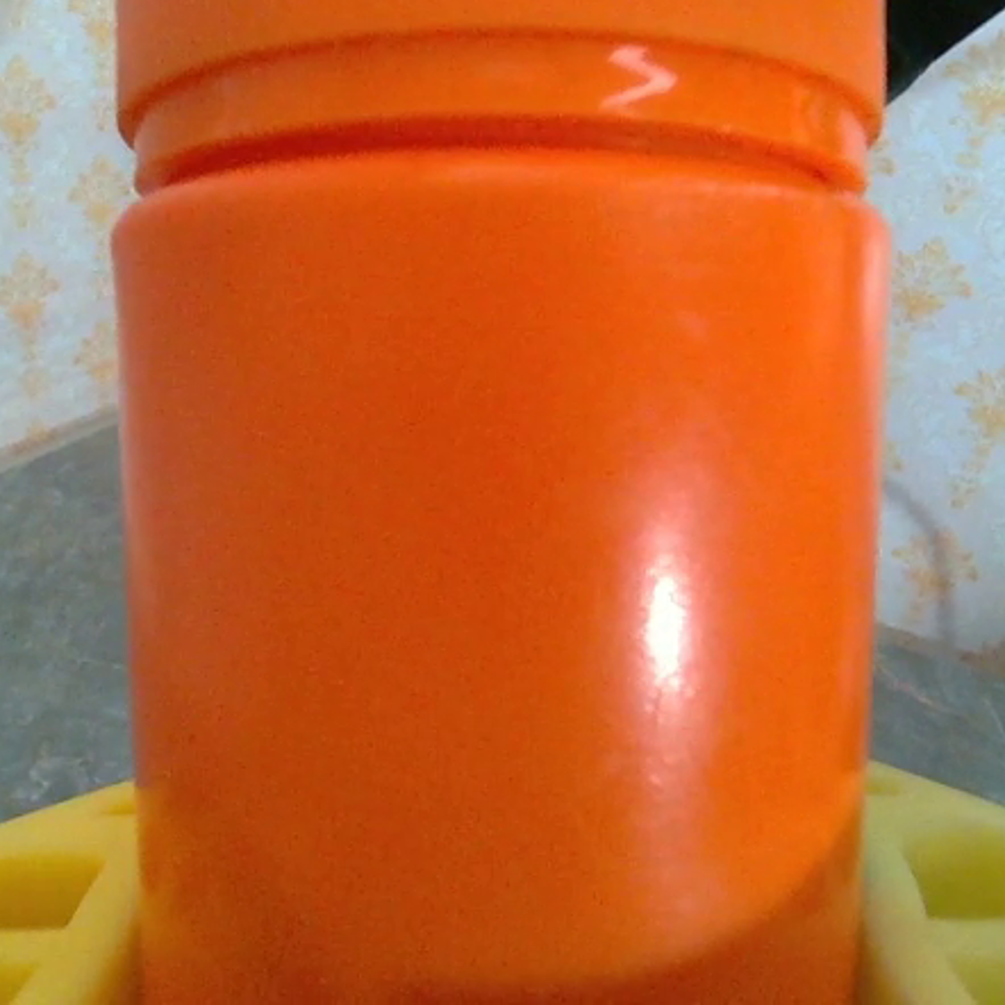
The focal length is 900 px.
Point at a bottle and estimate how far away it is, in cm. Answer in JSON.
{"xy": [499, 553], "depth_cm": 4.8}
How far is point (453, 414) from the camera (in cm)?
4.7
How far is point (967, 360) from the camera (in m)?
0.57
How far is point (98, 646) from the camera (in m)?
0.45
